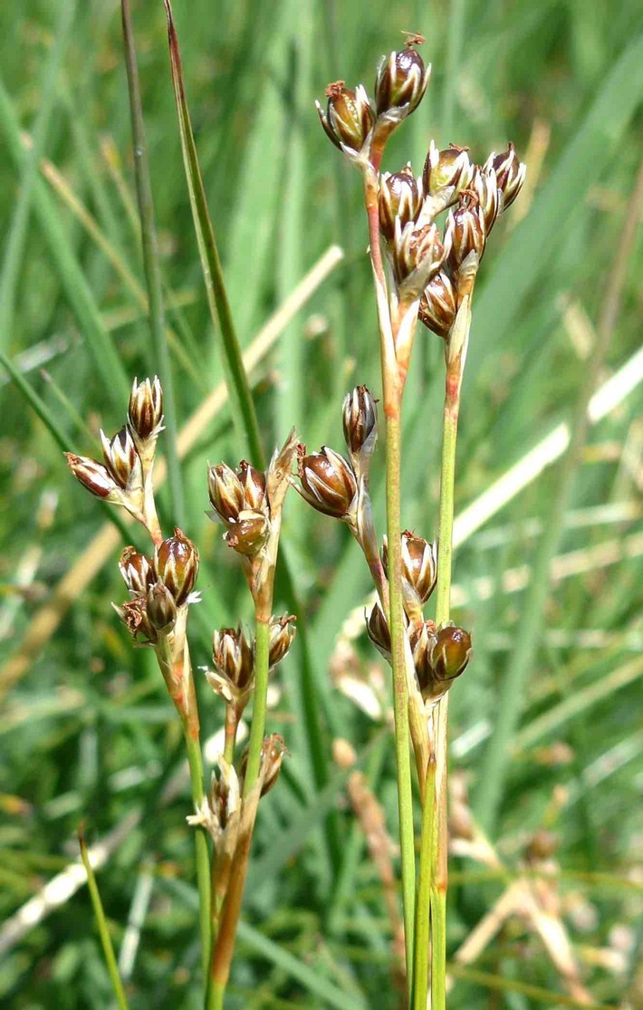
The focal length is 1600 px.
lens-to-flowering stem at (x=395, y=561) distance:
78 mm
viewer distance to the brown seed capsule at (x=415, y=570):
85 mm
